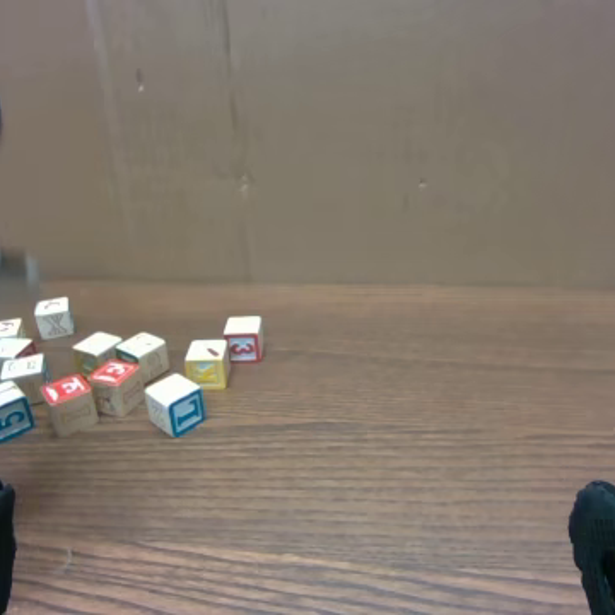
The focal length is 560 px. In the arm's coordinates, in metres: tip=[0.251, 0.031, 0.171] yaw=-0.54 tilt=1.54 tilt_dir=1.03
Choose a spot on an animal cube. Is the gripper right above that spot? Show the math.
Animal cube: pixel (173, 395)
Going straight down, the gripper lands: below the image
Offset right in the image ≈ -0.106 m
Offset up in the image ≈ 0.256 m
Image right, in the arm's axes = (cos(yaw), sin(yaw)) = (cos(-0.54), sin(-0.54)) = (0.858, -0.514)
Image up, in the arm's axes = (-sin(yaw), cos(yaw)) = (0.514, 0.858)
Move = offset right · image right + offset up · image up = -0.106 · (0.858, -0.514) + 0.256 · (0.514, 0.858) = (0.041, 0.274) m
Target = tip + move = (0.251, 0.031) + (0.041, 0.274) = (0.292, 0.305) m
Length of the move = √(0.041² + 0.274²) = 0.277 m
Lined up (within 0.02 m)? 0.277 ≥ 0.02, so no
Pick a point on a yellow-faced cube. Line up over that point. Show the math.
Yellow-faced cube: pixel (207, 352)
Going straight down, the gripper lands: below the image
Offset right in the image ≈ -0.091 m
Offset up in the image ≈ 0.316 m
Image right, in the arm's axes = (cos(yaw), sin(yaw)) = (cos(-0.54), sin(-0.54)) = (0.858, -0.514)
Image up, in the arm's axes = (-sin(yaw), cos(yaw)) = (0.514, 0.858)
Move = offset right · image right + offset up · image up = -0.091 · (0.858, -0.514) + 0.316 · (0.514, 0.858) = (0.084, 0.318) m
Target = tip + move = (0.251, 0.031) + (0.084, 0.318) = (0.335, 0.349) m
Length of the move = √(0.084² + 0.318²) = 0.329 m
Lined up before the move (within 0.02 m)? 0.329 ≥ 0.02, so no
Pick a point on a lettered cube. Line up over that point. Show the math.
Lettered cube: pixel (117, 376)
Going straight down, the gripper lands: below the image
Offset right in the image ≈ -0.154 m
Offset up in the image ≈ 0.282 m
Image right, in the arm's axes = (cos(yaw), sin(yaw)) = (cos(-0.54), sin(-0.54)) = (0.858, -0.514)
Image up, in the arm's axes = (-sin(yaw), cos(yaw)) = (0.514, 0.858)
Move = offset right · image right + offset up · image up = -0.154 · (0.858, -0.514) + 0.282 · (0.514, 0.858) = (0.013, 0.321) m
Target = tip + move = (0.251, 0.031) + (0.013, 0.321) = (0.264, 0.352) m
Length of the move = √(0.013² + 0.321²) = 0.321 m
Lined up before the move (within 0.02 m)? 0.321 ≥ 0.02, so no
